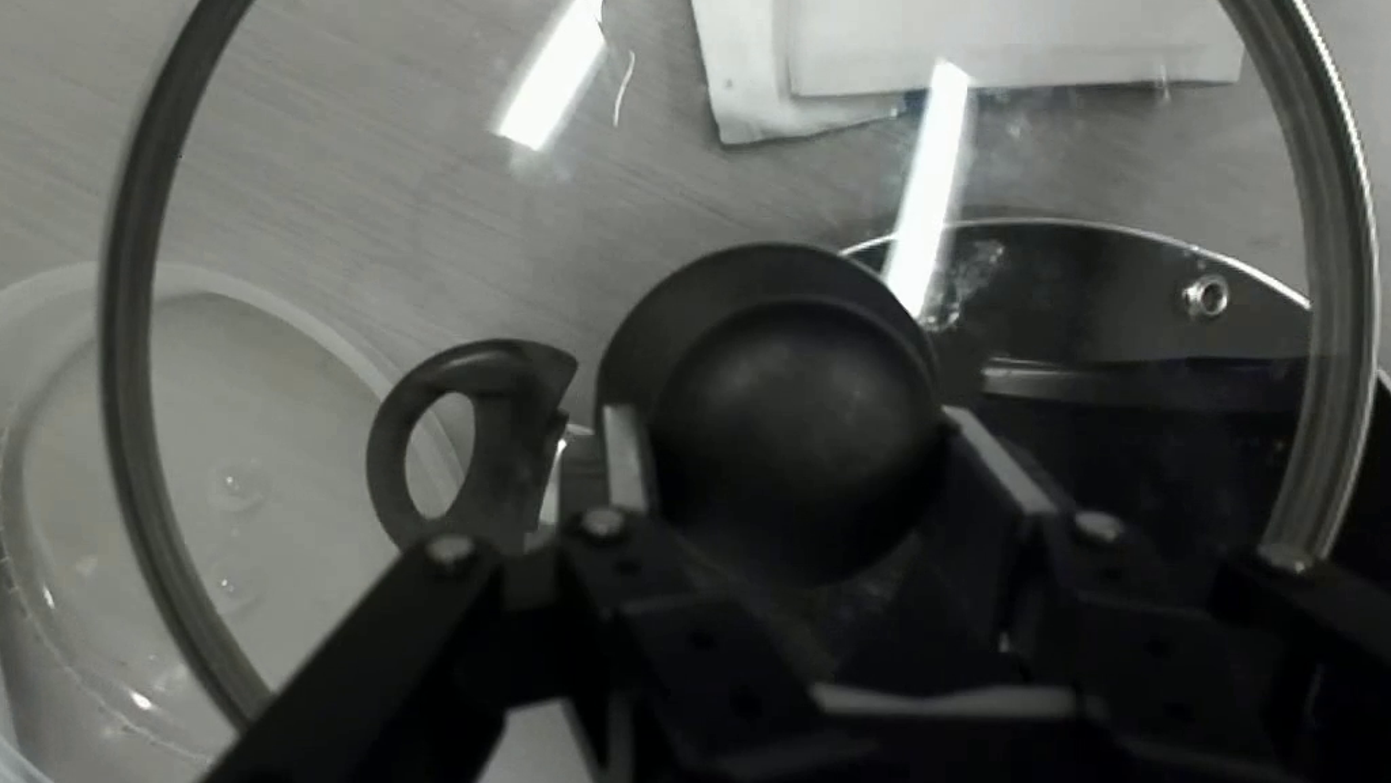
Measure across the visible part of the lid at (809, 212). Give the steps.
Actual span ≈ 24.5 cm
Endpoints: (104, 324), (1351, 126)
Span in pixels = √((1351 − 104)² + (324 − 126)²) = 1263 px
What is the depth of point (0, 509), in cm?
47.3
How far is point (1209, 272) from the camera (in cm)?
20.3
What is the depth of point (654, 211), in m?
0.39
